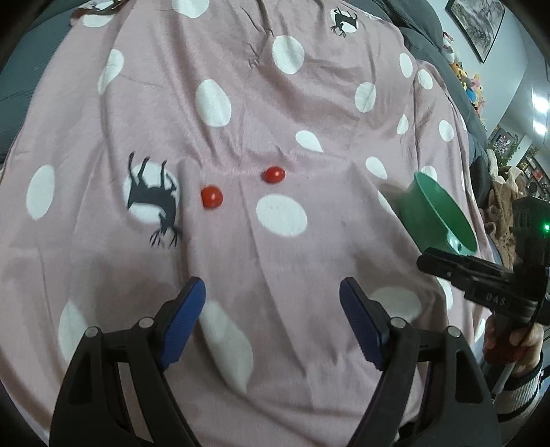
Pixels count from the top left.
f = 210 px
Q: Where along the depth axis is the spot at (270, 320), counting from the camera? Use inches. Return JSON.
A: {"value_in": 6.5}
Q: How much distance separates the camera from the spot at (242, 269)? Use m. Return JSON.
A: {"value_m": 0.202}
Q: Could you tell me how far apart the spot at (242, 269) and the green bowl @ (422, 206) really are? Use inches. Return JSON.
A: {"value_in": 11.5}
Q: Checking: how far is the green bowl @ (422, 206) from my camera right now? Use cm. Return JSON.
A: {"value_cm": 28.1}
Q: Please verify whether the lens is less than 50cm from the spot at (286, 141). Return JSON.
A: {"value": true}
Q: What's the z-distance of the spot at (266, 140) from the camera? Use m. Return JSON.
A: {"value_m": 0.298}
